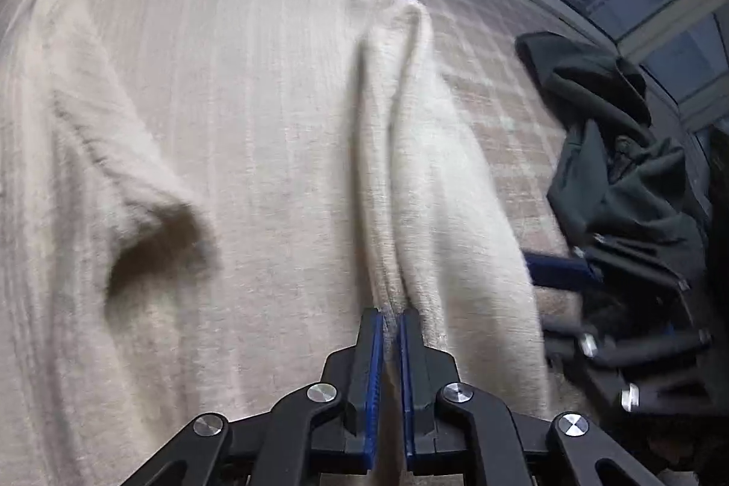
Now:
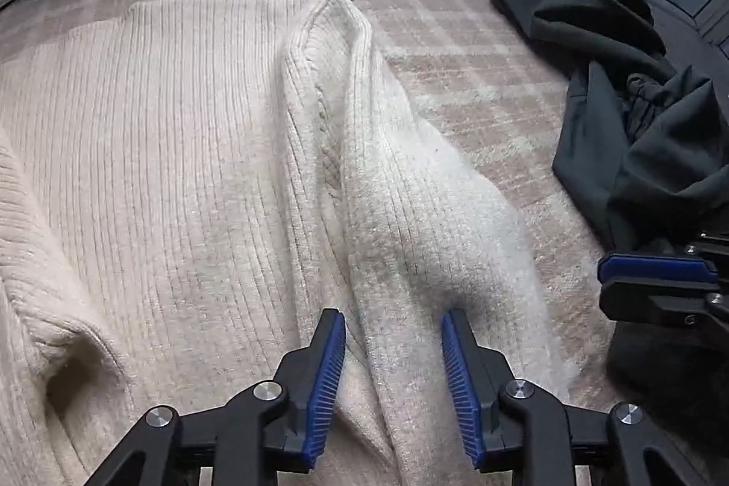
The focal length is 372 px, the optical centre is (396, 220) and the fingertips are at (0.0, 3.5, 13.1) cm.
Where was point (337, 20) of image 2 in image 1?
[410, 27]
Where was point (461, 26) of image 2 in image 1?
[493, 63]
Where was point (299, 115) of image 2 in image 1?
[377, 95]
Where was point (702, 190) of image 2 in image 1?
[662, 224]
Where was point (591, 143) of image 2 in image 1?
[579, 181]
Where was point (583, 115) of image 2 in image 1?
[575, 160]
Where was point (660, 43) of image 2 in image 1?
[648, 116]
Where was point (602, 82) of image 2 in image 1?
[595, 137]
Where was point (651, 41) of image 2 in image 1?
[641, 113]
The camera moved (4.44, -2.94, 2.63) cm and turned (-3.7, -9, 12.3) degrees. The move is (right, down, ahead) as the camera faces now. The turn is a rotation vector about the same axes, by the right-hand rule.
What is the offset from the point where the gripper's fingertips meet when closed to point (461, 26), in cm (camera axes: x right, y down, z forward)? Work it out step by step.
In image 1: (493, 63)
Lens distortion: large, but it has little effect on this depth
Without the rotation = (493, 63) rotated by (3.7, 9, -12.3) degrees = (520, 0)
Disparity in x = 520 - 461 = 59 px
Pixels from centre = 520 - 396 = 124 px
Depth = (focal length · move right - pixels from centre · move ahead) / disparity = (372 · 4.44 - 124 · 2.63) / 59 = (1651.68 - 326.12) / 59 = 1325.56 / 59 = 22.5 cm
Right of the camera ≈ 4.4 cm
Down from the camera ≈ -13.2 cm
Offset = (right, down, depth) - fingertips = (4.4, -13.2, 22.5) - (0.0, 3.5, 13.1) = (4.4, -16.7, 9.4) cm
Between the fingers? no
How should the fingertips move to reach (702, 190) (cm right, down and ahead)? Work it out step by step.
In image 1: (662, 224)
Lens distortion: too large to triangulate
Depth ≈ 13.0 cm
Right of the camera ≈ 14.4 cm
Down from the camera ≈ -1.4 cm
Offset = (right, down, depth) - fingertips = (14.4, -1.4, 13.0) - (0.0, 3.5, 13.1) = (14.4, -4.9, -0.1) cm
Between the fingers? no
